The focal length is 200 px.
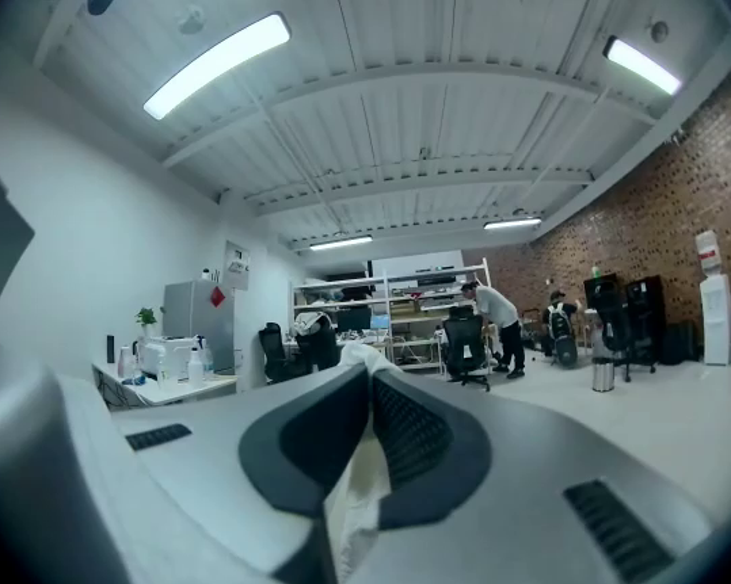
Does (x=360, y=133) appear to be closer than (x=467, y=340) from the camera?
Yes

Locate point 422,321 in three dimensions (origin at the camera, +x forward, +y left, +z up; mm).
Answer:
(3879, -1102, -591)

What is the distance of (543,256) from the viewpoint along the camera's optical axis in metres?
3.586

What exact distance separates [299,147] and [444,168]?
5.904 feet

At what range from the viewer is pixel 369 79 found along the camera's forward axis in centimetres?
98.9

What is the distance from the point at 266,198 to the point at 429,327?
3.585 meters

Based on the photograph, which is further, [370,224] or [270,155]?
[370,224]

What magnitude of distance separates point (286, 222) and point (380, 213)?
1.711m

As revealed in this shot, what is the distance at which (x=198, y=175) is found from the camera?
1.866 m

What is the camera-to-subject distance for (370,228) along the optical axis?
3.932 meters

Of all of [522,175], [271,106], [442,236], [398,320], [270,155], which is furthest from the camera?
[442,236]

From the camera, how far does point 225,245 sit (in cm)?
221.3

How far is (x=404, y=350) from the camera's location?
11.977 ft

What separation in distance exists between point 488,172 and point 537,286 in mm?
3290

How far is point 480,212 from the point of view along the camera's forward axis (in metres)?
3.391

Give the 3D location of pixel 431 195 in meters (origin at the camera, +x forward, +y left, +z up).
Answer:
(2.853, -1.039, 1.486)

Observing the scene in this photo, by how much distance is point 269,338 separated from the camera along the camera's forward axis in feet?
9.221

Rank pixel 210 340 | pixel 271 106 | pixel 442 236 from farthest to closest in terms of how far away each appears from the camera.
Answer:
pixel 442 236 → pixel 210 340 → pixel 271 106

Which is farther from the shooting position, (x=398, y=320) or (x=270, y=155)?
(x=398, y=320)

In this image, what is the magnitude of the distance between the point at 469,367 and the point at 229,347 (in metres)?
2.754

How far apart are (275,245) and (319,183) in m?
1.760

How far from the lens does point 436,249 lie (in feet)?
13.460

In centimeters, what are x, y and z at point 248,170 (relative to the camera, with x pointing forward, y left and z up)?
(199.7, 142.3, 143.4)
